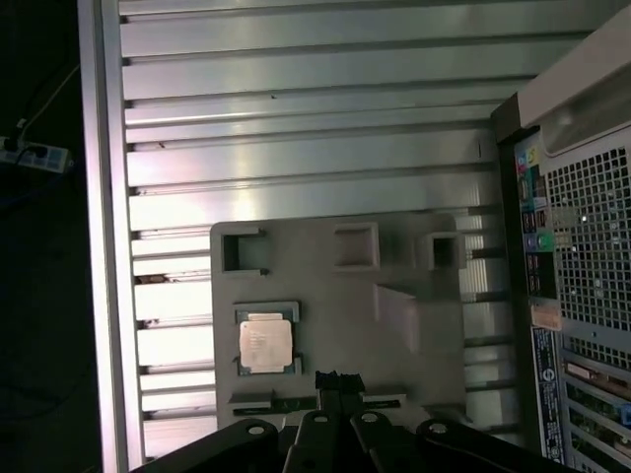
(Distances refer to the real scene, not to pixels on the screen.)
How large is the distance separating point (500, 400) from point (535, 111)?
0.246m

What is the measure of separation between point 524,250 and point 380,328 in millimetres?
141

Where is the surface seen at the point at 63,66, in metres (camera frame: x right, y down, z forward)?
(-0.761, -0.529, 1.165)

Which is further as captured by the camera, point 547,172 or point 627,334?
point 547,172

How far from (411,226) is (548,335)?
14.8 centimetres

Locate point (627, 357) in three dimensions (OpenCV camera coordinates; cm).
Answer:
(19.0, 7.1, 23.5)

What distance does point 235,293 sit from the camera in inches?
13.30

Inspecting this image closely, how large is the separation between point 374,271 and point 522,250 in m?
0.129

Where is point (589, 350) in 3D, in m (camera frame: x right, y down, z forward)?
(0.195, 0.078, 0.274)

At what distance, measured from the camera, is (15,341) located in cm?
112.4

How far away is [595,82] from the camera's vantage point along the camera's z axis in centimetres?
22.3

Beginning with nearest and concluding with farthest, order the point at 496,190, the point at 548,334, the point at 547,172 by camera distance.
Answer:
1. the point at 547,172
2. the point at 548,334
3. the point at 496,190

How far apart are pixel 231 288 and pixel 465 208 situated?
0.222 metres

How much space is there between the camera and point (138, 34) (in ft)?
1.152

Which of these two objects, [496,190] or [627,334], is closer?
[627,334]

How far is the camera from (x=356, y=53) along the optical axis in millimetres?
356

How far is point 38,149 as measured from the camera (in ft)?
3.718

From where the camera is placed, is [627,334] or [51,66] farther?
[51,66]

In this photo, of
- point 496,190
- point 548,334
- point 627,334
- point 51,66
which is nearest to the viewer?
point 627,334

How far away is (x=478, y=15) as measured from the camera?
359 mm

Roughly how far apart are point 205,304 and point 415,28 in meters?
0.316

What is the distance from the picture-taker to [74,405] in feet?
3.713

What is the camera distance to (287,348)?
32.3cm
